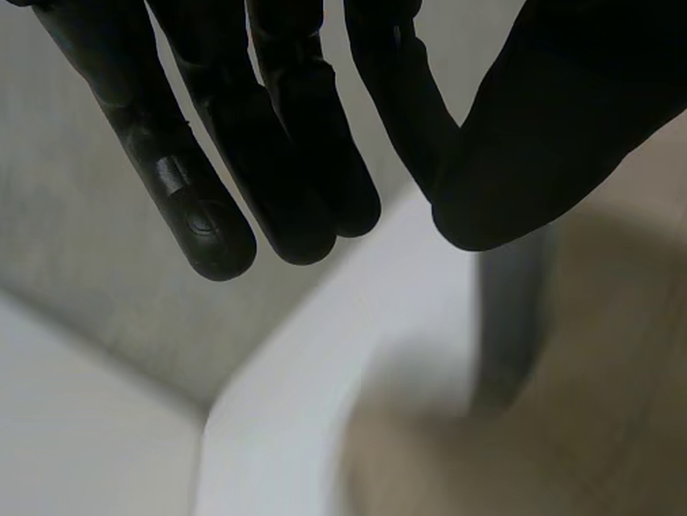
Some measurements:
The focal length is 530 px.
- depth order point (x=112, y=368) vs point (x=317, y=386) - farther: point (x=112, y=368)
- less depth (point (x=171, y=287) vs point (x=33, y=370)): point (x=33, y=370)
- point (x=112, y=368) to point (x=388, y=274) dist (meters): 0.338
- range to point (x=63, y=223) (meters): 0.573
- point (x=37, y=247) / point (x=33, y=370) distance (meters): 0.134
